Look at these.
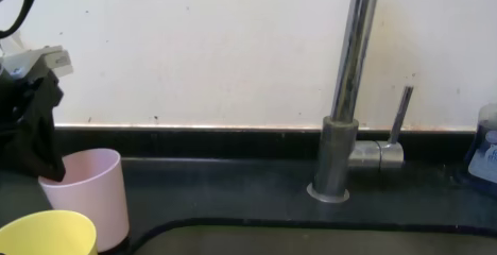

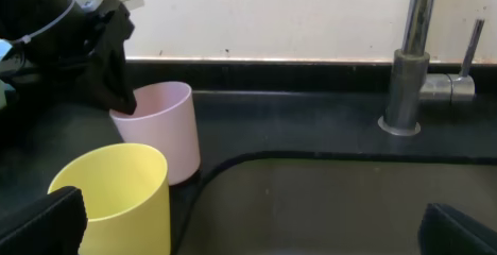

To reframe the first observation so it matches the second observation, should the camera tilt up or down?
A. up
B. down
B
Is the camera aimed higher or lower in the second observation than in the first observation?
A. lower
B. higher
A
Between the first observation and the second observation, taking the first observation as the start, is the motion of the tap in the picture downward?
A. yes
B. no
B
